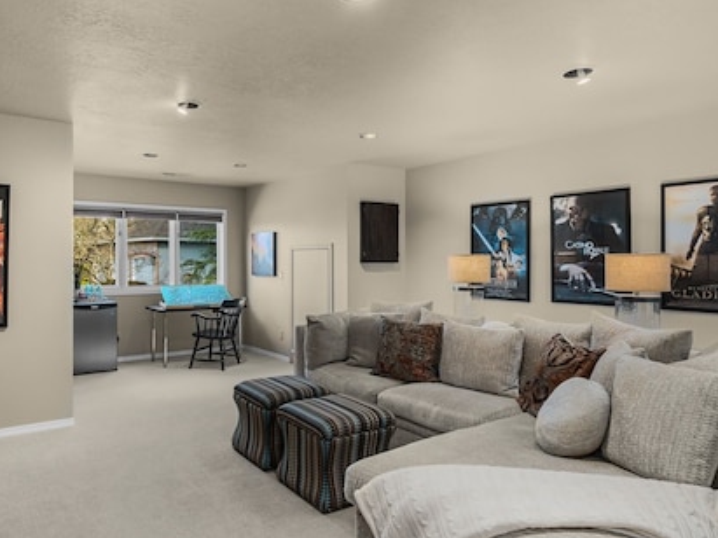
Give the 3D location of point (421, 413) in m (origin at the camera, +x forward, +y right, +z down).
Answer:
(3.41, 0.37, 0.89)

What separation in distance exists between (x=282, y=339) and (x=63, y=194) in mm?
3886

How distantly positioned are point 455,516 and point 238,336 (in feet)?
19.9

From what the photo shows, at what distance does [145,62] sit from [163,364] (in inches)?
191

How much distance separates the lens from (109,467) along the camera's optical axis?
343cm

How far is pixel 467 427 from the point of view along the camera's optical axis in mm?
3162

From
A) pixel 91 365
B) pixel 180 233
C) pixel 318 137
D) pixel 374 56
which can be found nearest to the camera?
pixel 374 56

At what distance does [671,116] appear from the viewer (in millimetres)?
4526

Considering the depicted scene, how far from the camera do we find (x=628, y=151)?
15.7 ft

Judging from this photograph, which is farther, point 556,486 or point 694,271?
point 694,271

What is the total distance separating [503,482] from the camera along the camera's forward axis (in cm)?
207

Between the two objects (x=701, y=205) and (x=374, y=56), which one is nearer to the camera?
(x=374, y=56)

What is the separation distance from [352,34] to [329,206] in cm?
387

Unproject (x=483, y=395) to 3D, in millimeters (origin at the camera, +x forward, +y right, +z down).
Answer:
(3528, 766, 800)

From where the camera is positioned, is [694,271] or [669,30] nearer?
[669,30]

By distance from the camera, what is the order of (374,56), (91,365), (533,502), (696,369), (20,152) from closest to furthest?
1. (533,502)
2. (696,369)
3. (374,56)
4. (20,152)
5. (91,365)

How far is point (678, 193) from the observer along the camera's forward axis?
14.7 ft

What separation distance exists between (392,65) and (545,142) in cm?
270

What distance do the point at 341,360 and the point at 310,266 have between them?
254 centimetres

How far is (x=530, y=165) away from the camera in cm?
550

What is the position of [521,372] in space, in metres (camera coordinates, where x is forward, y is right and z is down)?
(3.64, 1.03, 0.67)

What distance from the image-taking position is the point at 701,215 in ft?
14.4

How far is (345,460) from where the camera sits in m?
3.04
